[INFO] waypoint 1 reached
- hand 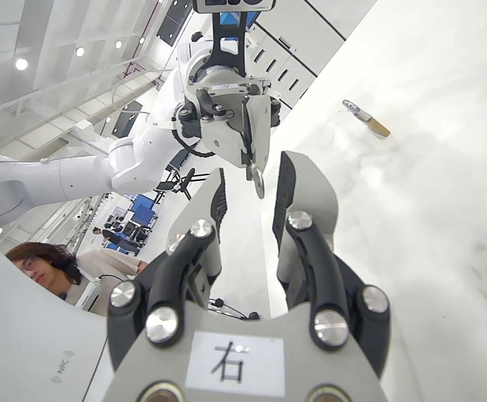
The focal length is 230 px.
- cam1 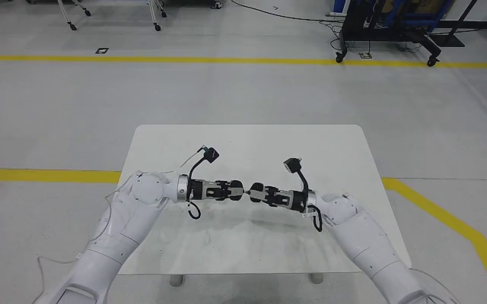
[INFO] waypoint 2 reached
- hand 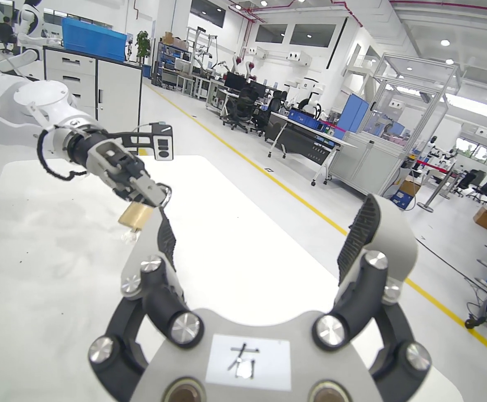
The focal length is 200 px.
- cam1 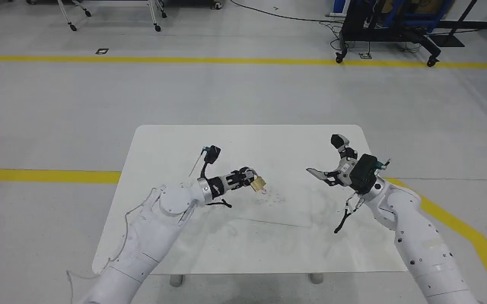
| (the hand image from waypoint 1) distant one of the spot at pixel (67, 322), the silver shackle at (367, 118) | The spot at pixel (67, 322) |
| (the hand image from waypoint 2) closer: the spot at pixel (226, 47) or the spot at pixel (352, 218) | The spot at pixel (352, 218) |
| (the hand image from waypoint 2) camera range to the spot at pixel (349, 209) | 2.69 metres |
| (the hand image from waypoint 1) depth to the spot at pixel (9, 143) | 3.74 metres |
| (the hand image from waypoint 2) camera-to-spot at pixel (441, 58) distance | 4.51 metres |
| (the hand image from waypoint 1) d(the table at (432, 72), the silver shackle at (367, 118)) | 0.09 metres |
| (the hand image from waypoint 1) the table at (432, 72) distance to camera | 0.25 metres |
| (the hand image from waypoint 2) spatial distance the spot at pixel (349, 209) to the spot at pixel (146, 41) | 6.68 metres |
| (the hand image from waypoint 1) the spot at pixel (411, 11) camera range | 0.32 metres |
